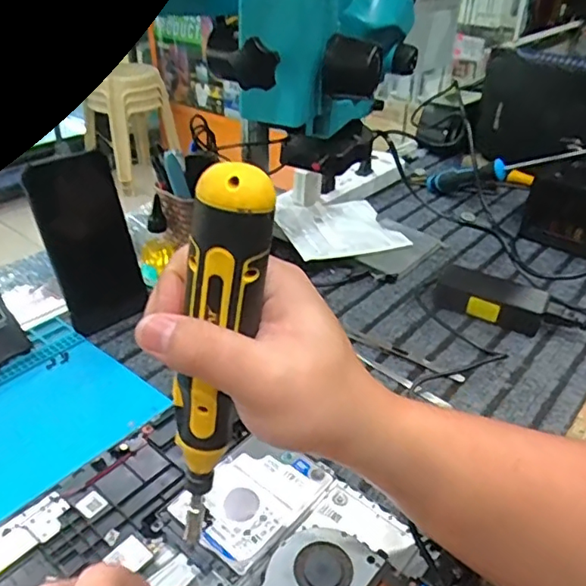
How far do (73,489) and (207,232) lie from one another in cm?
24.8

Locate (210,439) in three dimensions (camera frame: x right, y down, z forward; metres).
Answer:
(-0.042, 0.075, 0.291)

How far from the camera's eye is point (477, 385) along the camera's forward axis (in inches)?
19.88

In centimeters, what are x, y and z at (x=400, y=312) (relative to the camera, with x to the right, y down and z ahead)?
(11.3, 2.0, 59.9)

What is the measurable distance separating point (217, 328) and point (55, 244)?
336mm

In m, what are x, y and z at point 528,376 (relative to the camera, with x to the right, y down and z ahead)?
(0.215, 0.076, 0.517)

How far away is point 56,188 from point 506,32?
6.092 feet

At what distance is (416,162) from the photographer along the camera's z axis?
40.31 inches

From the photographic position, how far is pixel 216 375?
0.812ft

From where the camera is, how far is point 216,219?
9.48 inches

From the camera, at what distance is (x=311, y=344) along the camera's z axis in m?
0.266

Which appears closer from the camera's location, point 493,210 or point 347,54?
point 347,54

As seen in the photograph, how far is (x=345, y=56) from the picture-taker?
46.9 centimetres

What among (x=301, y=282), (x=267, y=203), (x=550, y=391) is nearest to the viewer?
(x=267, y=203)

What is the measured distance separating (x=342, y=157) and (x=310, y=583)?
410 mm

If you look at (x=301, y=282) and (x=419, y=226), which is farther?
(x=419, y=226)

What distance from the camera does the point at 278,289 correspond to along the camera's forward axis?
0.908 ft

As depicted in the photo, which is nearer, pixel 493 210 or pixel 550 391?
pixel 550 391

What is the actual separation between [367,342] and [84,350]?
267mm

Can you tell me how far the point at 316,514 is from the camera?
0.379 meters

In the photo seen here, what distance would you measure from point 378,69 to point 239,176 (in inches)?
12.07

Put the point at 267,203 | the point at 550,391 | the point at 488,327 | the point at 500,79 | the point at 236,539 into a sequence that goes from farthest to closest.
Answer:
the point at 500,79 > the point at 488,327 > the point at 550,391 > the point at 236,539 > the point at 267,203

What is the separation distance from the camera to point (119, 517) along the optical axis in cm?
37.4
